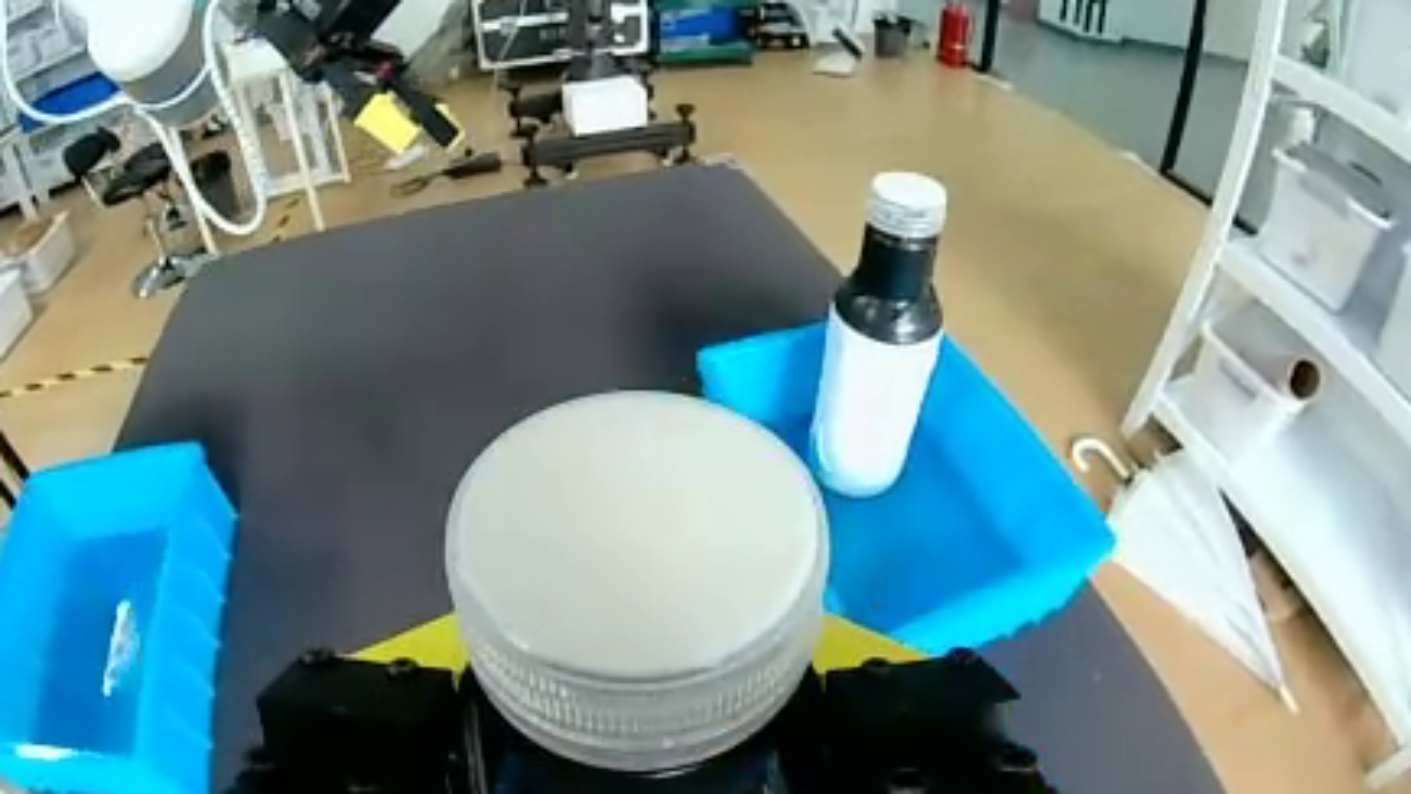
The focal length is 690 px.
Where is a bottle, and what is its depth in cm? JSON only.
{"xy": [885, 307], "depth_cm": 34.3}
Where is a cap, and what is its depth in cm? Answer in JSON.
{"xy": [908, 203], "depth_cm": 31.2}
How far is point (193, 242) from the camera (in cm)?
234.4
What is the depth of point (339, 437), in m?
0.47
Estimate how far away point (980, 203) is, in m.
2.42
